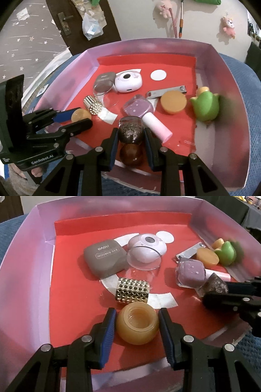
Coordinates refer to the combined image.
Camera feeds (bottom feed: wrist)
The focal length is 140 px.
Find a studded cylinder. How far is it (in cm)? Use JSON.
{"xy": [132, 291], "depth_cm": 12.3}
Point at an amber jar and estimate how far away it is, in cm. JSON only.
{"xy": [137, 326], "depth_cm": 10.3}
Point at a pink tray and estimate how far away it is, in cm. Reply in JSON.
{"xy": [18, 277], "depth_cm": 9.1}
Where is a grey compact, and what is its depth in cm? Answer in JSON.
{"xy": [105, 260], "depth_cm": 15.3}
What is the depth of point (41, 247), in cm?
16.6
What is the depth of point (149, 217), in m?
0.228
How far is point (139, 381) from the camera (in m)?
0.091
